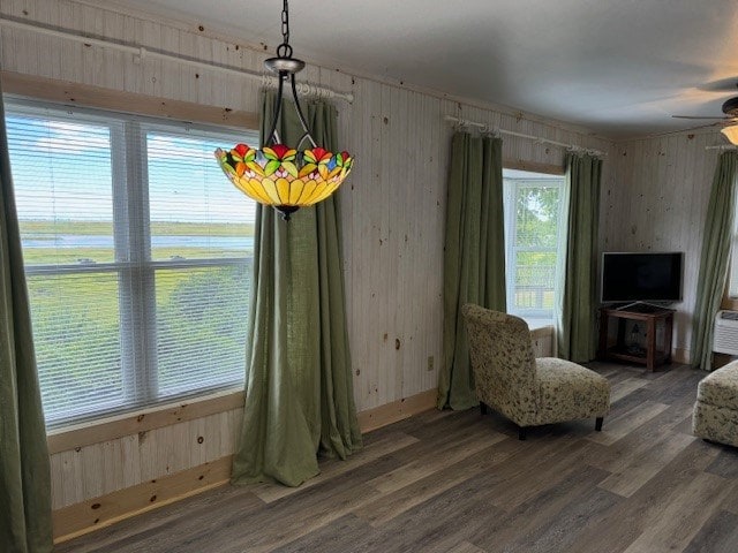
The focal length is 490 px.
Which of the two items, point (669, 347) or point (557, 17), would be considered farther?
point (669, 347)

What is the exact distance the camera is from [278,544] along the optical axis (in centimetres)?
227

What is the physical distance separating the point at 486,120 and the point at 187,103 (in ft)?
8.23

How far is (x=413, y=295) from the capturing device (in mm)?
3709

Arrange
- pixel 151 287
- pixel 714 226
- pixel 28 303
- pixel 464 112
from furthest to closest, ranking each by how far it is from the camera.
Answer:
pixel 714 226, pixel 464 112, pixel 151 287, pixel 28 303

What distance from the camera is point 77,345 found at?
2.30m

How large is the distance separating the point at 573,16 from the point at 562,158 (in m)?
2.70

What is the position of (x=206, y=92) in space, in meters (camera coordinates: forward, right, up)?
(2.56, -0.85, 0.97)

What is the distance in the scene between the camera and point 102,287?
2.35m

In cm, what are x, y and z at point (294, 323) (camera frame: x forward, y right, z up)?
(287, -44, -28)

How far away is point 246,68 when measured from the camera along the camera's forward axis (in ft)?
8.82

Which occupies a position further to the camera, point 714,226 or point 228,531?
point 714,226

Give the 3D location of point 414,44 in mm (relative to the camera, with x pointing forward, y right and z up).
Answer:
(2711, 253, 1292)

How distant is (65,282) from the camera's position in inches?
88.7

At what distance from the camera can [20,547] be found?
2.03m

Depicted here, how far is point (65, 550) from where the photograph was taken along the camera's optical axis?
2207mm

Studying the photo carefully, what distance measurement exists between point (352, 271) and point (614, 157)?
390 cm

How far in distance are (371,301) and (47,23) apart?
7.58 feet

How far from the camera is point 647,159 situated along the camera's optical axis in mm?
5395

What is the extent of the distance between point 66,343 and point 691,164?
5712 mm

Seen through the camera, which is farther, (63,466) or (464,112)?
(464,112)

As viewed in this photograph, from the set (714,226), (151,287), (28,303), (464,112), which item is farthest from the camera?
(714,226)

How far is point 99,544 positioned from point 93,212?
1.54 metres
